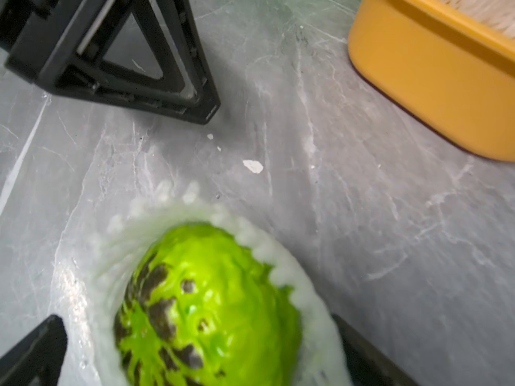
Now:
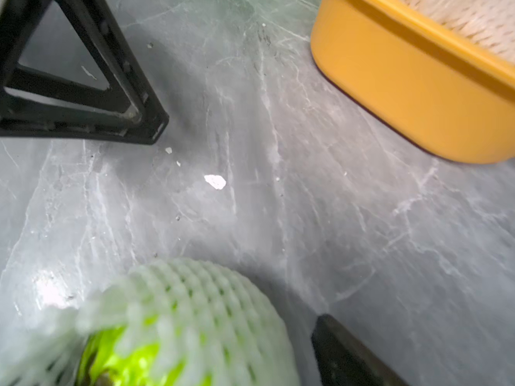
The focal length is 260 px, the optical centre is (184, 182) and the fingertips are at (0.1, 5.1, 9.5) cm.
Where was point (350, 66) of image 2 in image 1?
[387, 65]
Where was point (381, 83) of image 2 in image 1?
[418, 80]
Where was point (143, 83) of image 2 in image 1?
[204, 68]
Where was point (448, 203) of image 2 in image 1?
[483, 198]
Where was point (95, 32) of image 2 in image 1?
[175, 20]
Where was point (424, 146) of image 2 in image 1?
[460, 143]
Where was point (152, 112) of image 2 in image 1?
[208, 94]
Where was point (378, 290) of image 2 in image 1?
[409, 274]
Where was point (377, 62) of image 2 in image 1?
[415, 60]
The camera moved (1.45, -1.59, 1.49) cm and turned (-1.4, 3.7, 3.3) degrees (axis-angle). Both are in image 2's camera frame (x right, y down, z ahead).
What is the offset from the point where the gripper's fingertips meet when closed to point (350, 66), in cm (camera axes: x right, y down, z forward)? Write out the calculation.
Same point in image 1: (387, 65)
Lens distortion: small
Without the rotation = (387, 65) rotated by (1.4, -3.7, -3.3) degrees = (357, 52)
Parallax in y = 52 - 66 = -14 px
Pixels from centre = 52 - 182 = -130 px
Depth = (focal length * move down - pixels from centre * move ahead) / parallax = (260 * (-1.59) - (-130) * 1.49) / (-14) = (-413.4 - (-193.7)) / (-14) = -219.7 / (-14) = 15.7 cm
Right of the camera: about 10.0 cm
Down from the camera: about -6.4 cm
Offset = (right, down, depth) - fingertips = (10.0, -6.4, 15.7) - (0.1, 5.1, 9.5) = (9.9, -11.5, 6.2) cm
Is that point where the fingertips would close? no
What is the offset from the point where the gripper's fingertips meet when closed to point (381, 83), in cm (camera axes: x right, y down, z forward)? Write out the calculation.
Same point in image 1: (418, 80)
Lens distortion: small
Without the rotation = (418, 80) rotated by (1.4, -3.7, -3.3) degrees = (385, 66)
Parallax in y = 66 - 83 = -17 px
Pixels from centre = 66 - 182 = -116 px
Depth = (focal length * move down - pixels from centre * move ahead) / parallax = (260 * (-1.59) - (-116) * 1.49) / (-17) = (-413.4 - (-172.84)) / (-17) = -240.56 / (-17) = 14.2 cm
Right of the camera: about 10.8 cm
Down from the camera: about -5.0 cm
Offset = (right, down, depth) - fingertips = (10.8, -5.0, 14.2) - (0.1, 5.1, 9.5) = (10.7, -10.1, 4.7) cm
Is that point where the fingertips would close? no
